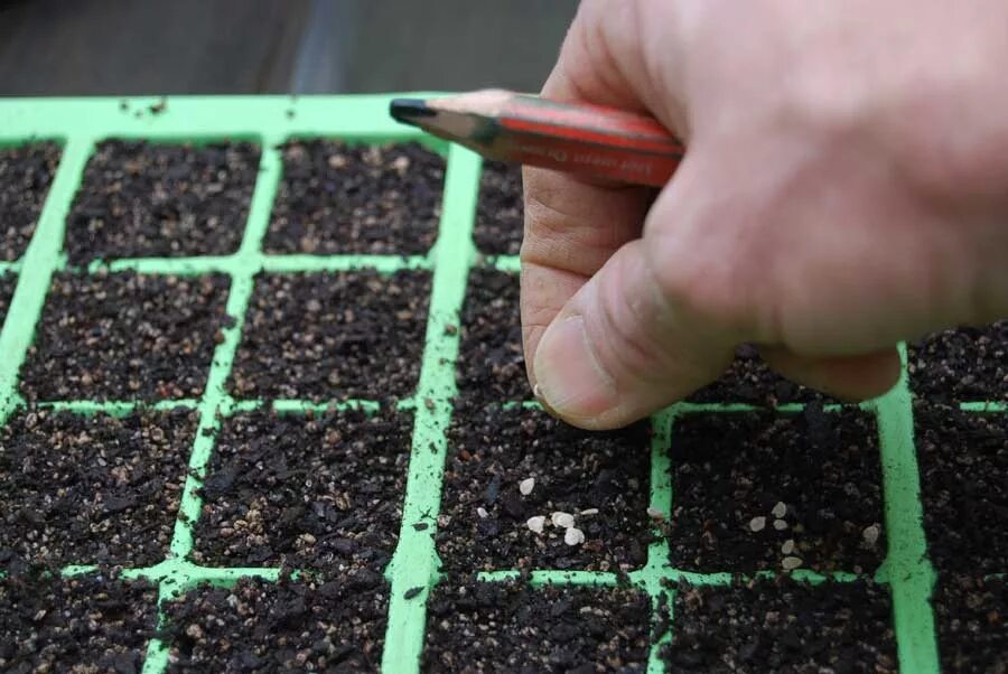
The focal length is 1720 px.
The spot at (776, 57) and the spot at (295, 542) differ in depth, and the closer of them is the spot at (776, 57).
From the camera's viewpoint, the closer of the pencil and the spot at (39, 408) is the pencil.
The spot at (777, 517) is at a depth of 34.6 centimetres.
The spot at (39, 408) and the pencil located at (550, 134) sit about 14.5 centimetres from each other.
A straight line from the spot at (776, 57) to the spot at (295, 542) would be 15.1 centimetres long.
